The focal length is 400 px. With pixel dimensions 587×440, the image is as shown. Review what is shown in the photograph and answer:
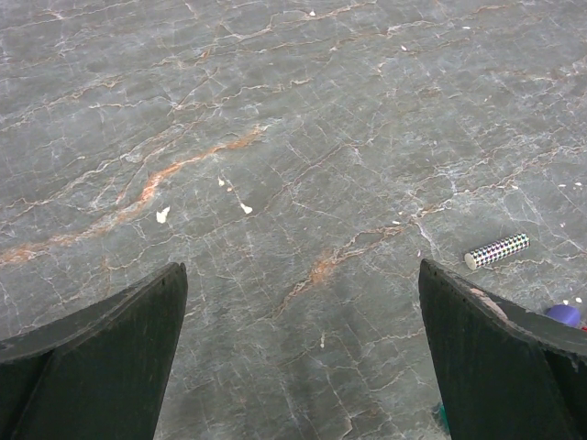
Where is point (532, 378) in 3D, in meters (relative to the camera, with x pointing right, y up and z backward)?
(0.045, -0.030, -0.073)

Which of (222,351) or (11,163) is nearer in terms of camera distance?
(222,351)

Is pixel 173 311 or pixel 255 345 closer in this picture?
pixel 173 311

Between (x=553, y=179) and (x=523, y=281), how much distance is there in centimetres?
7.6

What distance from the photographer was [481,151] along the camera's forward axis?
0.248 meters

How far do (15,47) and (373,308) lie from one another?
12.45 inches

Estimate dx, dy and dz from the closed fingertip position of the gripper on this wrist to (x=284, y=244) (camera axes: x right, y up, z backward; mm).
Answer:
(-8, 6, -68)

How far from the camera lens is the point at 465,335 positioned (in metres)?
0.104

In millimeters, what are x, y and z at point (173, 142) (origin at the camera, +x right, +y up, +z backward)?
(-75, 49, -253)

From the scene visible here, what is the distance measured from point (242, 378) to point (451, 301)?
111mm

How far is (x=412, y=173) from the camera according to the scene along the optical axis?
0.786 ft

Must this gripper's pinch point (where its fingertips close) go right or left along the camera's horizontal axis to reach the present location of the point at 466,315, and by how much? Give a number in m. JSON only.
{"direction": "right", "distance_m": 0.043}

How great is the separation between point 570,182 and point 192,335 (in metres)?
0.237

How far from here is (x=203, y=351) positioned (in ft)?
0.626

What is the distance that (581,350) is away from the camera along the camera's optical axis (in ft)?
0.221

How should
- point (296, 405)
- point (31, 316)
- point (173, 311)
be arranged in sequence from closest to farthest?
point (173, 311) < point (296, 405) < point (31, 316)

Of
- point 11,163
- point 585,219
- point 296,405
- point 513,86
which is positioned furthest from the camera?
point 513,86

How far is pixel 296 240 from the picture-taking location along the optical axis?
0.718 feet

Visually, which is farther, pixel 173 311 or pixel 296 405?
pixel 296 405

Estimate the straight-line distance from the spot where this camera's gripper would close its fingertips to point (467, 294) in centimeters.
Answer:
6.2

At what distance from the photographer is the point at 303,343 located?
19.2 centimetres

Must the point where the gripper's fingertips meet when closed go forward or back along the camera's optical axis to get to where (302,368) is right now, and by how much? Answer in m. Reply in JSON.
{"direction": "forward", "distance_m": 0.037}

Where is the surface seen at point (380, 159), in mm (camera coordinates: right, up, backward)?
(54, 37, -245)

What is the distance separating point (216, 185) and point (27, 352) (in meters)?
0.171

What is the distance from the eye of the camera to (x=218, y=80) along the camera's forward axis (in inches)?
11.02

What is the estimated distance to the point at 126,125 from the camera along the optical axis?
10.27 inches

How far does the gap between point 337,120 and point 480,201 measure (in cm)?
10.3
